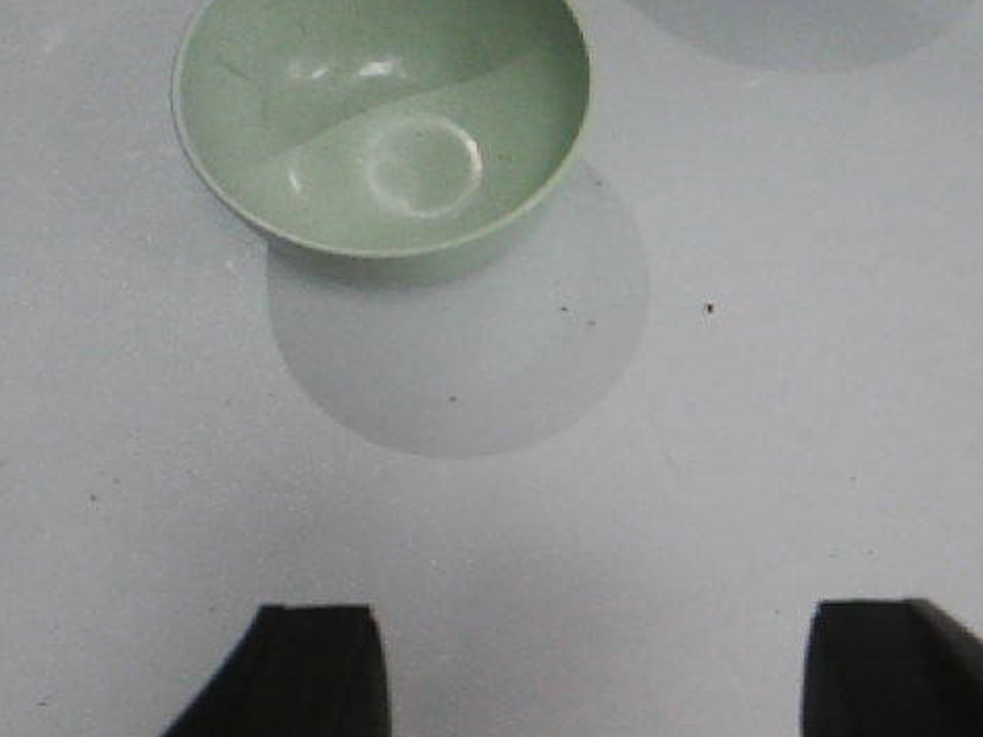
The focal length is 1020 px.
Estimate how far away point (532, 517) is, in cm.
33.9
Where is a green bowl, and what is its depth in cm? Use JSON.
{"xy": [382, 82], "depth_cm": 40.4}
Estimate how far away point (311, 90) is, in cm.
39.8
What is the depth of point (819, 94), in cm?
40.9
